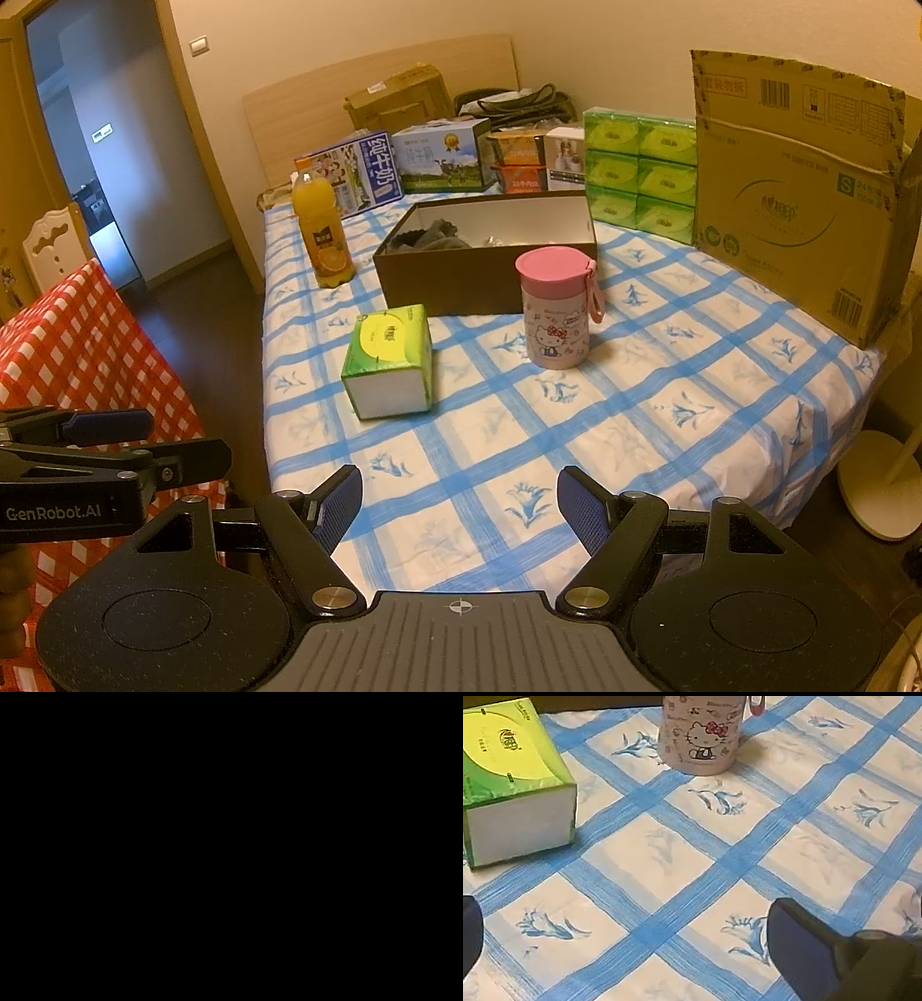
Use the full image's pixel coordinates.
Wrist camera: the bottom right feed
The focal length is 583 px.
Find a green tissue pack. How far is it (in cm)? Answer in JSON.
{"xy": [507, 779], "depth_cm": 46.6}
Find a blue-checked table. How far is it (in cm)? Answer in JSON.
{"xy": [720, 863], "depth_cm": 51.7}
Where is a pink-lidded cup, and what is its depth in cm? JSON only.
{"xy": [709, 707], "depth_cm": 56.0}
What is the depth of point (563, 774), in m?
0.48
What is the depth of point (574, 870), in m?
0.50
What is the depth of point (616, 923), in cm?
46.1
